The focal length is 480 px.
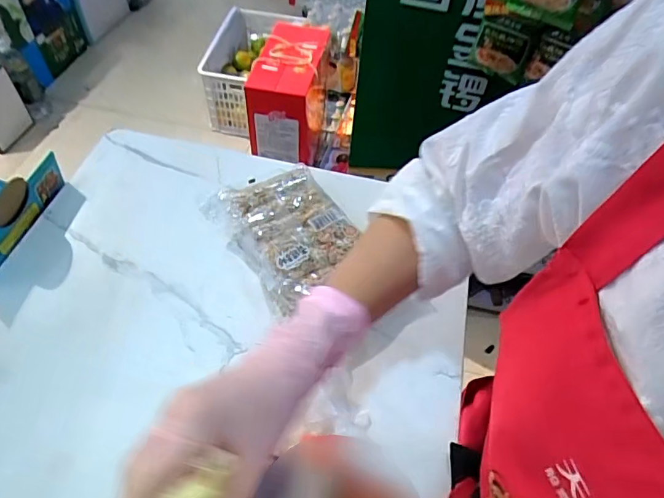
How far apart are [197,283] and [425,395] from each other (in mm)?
289

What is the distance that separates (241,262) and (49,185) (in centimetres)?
27.9

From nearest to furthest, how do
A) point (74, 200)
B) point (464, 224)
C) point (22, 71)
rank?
1. point (464, 224)
2. point (74, 200)
3. point (22, 71)

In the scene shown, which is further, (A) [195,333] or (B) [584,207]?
(A) [195,333]

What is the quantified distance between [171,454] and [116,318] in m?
0.314

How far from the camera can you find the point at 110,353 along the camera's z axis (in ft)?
1.635

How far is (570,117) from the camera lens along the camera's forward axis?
257 mm

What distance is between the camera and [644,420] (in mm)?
187

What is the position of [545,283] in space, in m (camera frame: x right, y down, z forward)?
(0.111, 0.018, 0.248)

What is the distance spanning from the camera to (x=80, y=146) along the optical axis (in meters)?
1.875

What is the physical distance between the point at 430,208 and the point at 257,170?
0.332m

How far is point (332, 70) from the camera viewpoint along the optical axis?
1575 mm

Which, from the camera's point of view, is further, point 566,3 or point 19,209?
point 566,3

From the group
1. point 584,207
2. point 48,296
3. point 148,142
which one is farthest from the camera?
point 148,142

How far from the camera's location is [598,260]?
219mm

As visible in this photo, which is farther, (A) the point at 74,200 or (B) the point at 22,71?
(B) the point at 22,71

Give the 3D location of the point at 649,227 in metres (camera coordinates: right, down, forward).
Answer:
(0.135, -0.009, 0.203)

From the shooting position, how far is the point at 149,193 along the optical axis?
0.636 metres

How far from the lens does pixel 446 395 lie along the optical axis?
0.501 meters

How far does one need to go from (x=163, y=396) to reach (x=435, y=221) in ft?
1.045

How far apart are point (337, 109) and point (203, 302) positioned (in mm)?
1219

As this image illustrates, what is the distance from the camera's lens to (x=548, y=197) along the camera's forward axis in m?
0.246

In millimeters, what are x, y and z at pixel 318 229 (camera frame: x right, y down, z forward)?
(-15, -22, 554)
